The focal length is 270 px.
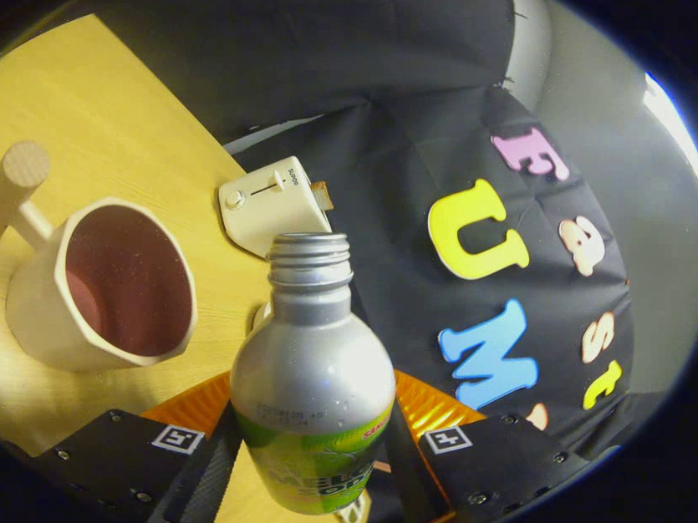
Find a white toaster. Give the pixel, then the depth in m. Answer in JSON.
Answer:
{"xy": [270, 204], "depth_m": 0.395}

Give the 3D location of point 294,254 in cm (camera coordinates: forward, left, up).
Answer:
(8.4, 1.7, 0.3)

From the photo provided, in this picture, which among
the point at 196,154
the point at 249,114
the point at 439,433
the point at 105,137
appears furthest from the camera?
the point at 249,114

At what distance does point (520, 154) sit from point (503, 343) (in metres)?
0.750

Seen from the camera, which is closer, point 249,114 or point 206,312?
point 206,312

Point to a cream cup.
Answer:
(107,288)

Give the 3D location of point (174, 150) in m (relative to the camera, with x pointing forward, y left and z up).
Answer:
(0.311, 0.249, 0.190)

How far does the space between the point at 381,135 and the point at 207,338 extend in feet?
2.862

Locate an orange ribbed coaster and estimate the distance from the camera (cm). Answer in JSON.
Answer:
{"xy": [428, 406], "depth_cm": 9.6}

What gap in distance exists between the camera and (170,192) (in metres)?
0.273

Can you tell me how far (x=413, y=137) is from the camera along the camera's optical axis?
2.708 feet

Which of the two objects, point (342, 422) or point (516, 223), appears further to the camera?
point (516, 223)

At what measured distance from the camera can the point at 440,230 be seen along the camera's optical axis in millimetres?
723

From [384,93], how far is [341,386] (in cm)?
111.3

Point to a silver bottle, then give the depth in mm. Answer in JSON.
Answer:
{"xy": [311, 367], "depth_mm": 80}

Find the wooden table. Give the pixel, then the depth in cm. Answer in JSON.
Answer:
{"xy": [102, 134], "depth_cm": 16.3}

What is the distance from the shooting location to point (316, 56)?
0.630m

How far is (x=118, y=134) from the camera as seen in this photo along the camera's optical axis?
0.190 metres

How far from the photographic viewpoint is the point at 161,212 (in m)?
0.243

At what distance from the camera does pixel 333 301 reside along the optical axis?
0.292 feet

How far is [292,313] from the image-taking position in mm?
87

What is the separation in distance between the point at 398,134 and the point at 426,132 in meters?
0.105
